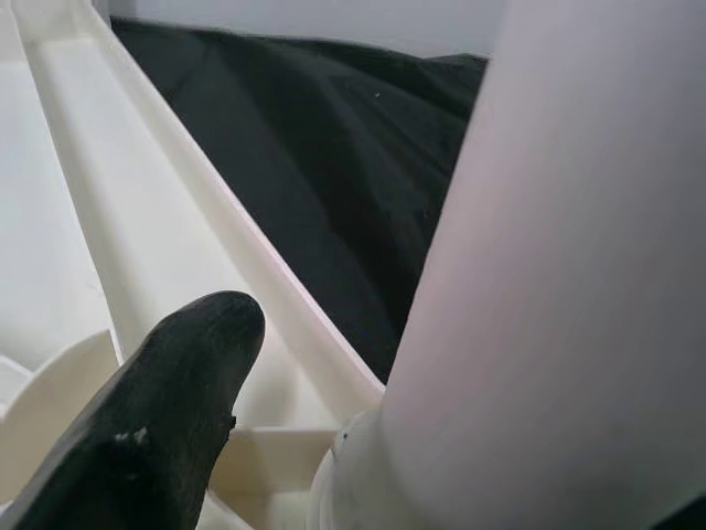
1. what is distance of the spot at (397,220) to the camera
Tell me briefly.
Approximately 20 cm.
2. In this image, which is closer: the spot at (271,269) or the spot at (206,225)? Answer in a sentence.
The nearer one is the spot at (271,269).
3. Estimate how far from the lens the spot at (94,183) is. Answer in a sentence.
I'd estimate 18 cm.
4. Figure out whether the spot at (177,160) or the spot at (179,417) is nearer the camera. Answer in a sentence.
The spot at (179,417) is closer.
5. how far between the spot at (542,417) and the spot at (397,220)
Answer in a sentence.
I'd say 14 cm.
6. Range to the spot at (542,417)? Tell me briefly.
Somewhere near 6 cm.
